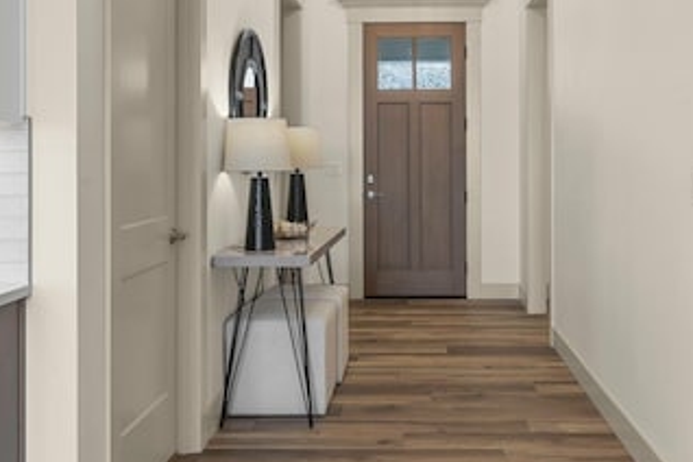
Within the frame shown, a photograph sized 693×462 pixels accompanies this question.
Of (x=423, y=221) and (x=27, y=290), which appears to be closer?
(x=27, y=290)

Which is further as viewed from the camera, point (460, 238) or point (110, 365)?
point (460, 238)

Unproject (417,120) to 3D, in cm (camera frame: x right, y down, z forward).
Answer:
(59, -92, 791)

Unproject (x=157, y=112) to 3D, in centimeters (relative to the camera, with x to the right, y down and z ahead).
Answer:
(-71, -45, 367)

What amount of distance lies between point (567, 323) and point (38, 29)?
3.70 m

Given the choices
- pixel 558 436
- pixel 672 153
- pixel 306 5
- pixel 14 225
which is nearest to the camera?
pixel 14 225

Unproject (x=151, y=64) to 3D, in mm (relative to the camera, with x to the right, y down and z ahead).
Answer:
(-721, -621, 3568)

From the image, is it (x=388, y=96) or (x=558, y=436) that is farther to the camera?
(x=388, y=96)

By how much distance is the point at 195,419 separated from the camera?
13.0 ft

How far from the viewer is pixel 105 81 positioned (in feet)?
9.00

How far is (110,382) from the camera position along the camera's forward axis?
281 centimetres

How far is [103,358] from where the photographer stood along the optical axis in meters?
2.75

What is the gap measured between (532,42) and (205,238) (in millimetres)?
3918

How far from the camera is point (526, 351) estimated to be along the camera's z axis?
581 centimetres

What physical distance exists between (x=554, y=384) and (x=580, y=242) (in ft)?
2.48

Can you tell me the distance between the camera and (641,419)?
3.61 m

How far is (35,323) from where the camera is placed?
8.35ft

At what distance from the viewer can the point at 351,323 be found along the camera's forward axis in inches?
270

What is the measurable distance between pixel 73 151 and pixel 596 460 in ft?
7.78

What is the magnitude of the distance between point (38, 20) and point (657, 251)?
2162mm

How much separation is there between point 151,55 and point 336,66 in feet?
14.3

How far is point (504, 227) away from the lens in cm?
782

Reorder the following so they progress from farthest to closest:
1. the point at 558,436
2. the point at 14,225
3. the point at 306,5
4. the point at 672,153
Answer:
the point at 306,5
the point at 558,436
the point at 672,153
the point at 14,225
